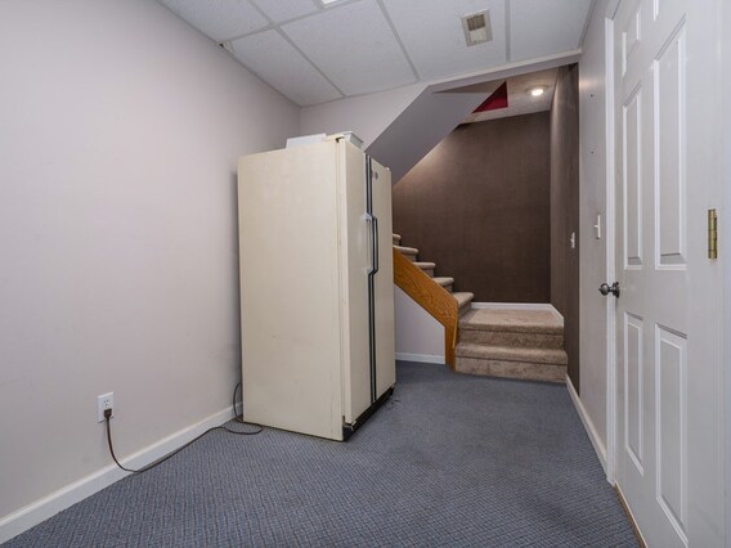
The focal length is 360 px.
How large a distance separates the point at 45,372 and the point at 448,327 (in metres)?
2.87

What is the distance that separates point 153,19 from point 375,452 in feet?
8.26

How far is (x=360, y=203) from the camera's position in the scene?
2.16 meters

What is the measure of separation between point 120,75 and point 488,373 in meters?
3.18

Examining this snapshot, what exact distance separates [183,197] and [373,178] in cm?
115

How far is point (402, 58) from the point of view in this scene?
2.43 meters

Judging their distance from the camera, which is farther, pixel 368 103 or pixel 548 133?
pixel 548 133

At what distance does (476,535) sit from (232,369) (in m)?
1.65

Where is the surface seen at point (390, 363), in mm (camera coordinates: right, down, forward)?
(176, 650, 2636)

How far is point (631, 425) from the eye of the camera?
1384mm

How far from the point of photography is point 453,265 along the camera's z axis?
4.53 m

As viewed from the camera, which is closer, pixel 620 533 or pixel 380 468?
pixel 620 533

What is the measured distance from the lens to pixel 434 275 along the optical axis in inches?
181

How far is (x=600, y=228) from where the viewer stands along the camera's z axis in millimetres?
1713

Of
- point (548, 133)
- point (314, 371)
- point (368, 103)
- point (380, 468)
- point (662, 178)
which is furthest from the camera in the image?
point (548, 133)

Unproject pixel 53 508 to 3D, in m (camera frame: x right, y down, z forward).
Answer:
(-1.23, 0.93, 1.38)

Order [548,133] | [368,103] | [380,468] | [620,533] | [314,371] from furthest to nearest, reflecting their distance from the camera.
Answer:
1. [548,133]
2. [368,103]
3. [314,371]
4. [380,468]
5. [620,533]

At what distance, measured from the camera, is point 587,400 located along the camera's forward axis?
6.96 feet

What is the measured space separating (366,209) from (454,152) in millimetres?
2728

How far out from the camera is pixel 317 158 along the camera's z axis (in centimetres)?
199

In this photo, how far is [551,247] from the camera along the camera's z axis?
13.0 feet

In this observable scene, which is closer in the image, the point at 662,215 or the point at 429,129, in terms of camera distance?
the point at 662,215

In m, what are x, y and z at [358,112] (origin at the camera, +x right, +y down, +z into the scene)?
(-0.06, -1.33, 2.98)
